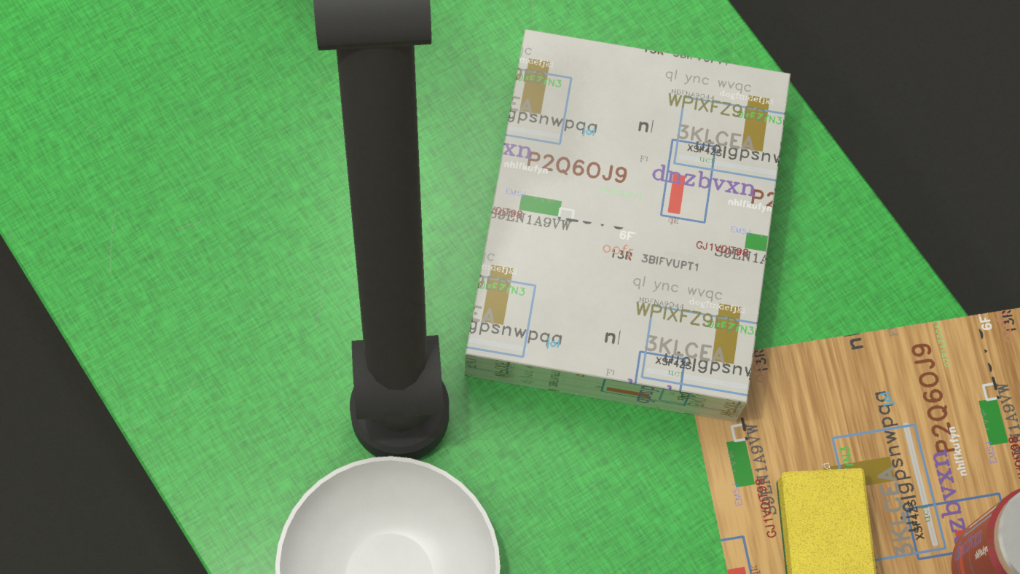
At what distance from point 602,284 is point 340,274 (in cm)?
20.4

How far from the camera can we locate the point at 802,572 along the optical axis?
138.5 cm

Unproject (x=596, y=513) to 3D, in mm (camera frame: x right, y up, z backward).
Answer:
(63, -167, -1422)

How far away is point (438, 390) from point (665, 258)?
0.217 m

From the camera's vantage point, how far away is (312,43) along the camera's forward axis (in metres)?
1.536

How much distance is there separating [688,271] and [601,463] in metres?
0.156

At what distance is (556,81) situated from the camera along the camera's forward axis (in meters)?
1.470

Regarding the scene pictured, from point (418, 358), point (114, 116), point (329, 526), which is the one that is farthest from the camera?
point (114, 116)

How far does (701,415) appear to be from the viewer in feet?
4.744

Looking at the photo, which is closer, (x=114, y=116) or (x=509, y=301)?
(x=509, y=301)

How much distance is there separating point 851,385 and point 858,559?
14.1 centimetres

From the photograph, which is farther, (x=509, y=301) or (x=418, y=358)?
(x=509, y=301)

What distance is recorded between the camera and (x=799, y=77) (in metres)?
2.245

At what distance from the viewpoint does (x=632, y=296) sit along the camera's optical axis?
4.650 ft

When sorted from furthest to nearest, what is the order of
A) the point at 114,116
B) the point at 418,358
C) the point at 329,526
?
1. the point at 114,116
2. the point at 329,526
3. the point at 418,358

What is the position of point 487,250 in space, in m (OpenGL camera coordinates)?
(-0.017, 0.027, -1.425)

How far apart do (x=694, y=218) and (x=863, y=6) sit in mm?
927

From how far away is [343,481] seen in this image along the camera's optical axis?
4.555ft

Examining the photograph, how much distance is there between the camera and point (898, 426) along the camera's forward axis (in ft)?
4.762

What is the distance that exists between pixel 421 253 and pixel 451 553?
0.285 m

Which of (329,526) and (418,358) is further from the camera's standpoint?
(329,526)

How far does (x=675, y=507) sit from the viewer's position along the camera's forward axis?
1.426 meters

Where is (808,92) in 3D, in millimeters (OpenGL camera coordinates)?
(345, 224, -2239)
